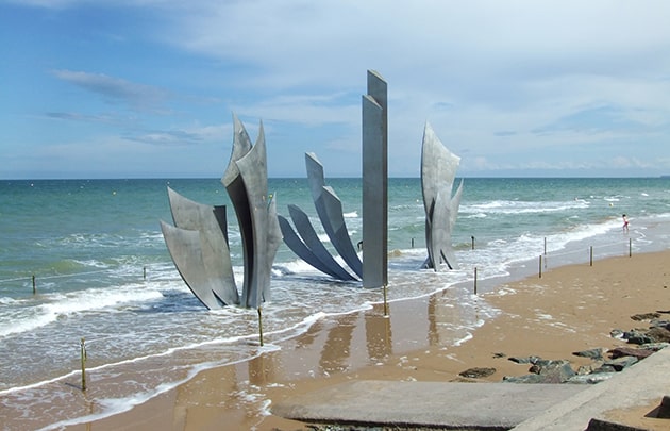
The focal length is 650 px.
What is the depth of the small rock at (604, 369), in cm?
834.8
